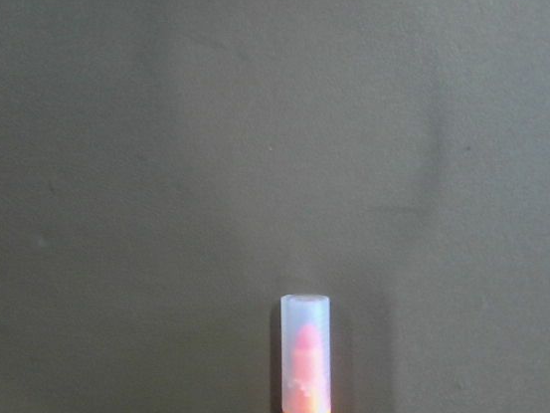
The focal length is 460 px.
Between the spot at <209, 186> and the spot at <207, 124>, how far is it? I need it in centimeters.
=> 2.1 centimeters
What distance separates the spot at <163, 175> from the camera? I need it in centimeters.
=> 15.6 centimeters
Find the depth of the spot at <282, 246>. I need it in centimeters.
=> 15.5 centimeters
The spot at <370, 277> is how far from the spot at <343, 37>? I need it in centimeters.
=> 8.2 centimeters
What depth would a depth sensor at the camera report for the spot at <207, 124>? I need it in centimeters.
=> 15.7 centimeters
